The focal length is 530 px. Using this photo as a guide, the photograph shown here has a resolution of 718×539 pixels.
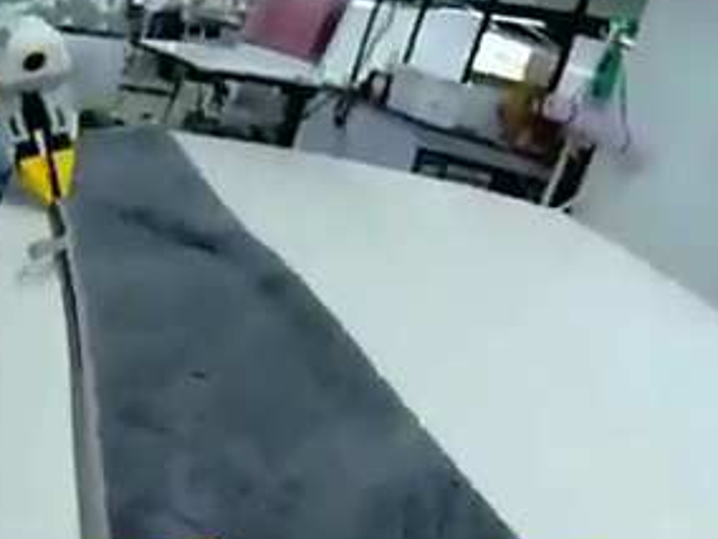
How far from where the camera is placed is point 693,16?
229.1 centimetres

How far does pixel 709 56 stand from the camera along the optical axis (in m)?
2.270

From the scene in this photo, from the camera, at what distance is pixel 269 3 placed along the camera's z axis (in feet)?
3.575

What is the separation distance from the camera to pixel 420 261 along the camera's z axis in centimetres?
57.3

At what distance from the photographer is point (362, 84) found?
115.47 inches

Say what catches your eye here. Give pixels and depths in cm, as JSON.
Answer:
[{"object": "towel", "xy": [276, 439], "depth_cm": 24.3}]

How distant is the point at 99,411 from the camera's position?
0.726ft

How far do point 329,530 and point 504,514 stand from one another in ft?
0.323

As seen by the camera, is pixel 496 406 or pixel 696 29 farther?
pixel 696 29

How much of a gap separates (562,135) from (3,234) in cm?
299.7

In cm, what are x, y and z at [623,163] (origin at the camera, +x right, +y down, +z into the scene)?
(146.7, -61.4, 270.0)

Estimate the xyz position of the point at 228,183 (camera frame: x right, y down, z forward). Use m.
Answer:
(-0.158, -0.106, 0.637)

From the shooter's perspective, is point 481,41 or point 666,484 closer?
point 666,484

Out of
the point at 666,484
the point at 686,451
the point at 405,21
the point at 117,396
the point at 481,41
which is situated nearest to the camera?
the point at 117,396

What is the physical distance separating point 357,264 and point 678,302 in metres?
0.697

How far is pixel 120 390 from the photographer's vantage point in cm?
23.9

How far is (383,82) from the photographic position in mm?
2767

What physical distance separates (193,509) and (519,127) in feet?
10.066
